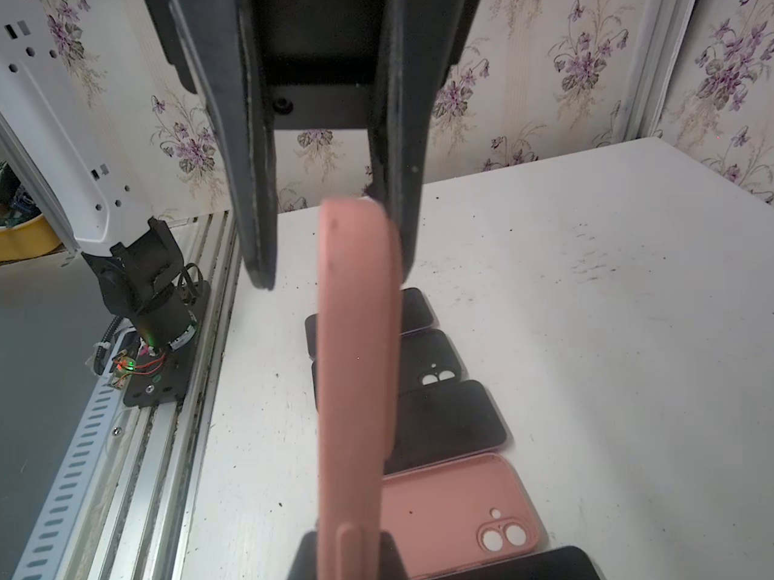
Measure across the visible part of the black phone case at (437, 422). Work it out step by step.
Physical size ≈ 6.9 cm
Endpoints: (429, 385), (447, 460)
Size in the image = √((447 − 429)² + (460 − 385)²) = 77 px
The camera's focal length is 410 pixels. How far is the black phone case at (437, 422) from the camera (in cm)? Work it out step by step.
Depth = focal length × physical size / size in the image = 410 × 6.9 / 77 = 36.7 cm
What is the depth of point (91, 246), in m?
0.40
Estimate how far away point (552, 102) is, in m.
0.70
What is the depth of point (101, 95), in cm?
63.8
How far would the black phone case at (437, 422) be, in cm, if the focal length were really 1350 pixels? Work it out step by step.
Depth = focal length × physical size / size in the image = 1350 × 6.9 / 77 = 121.0 cm
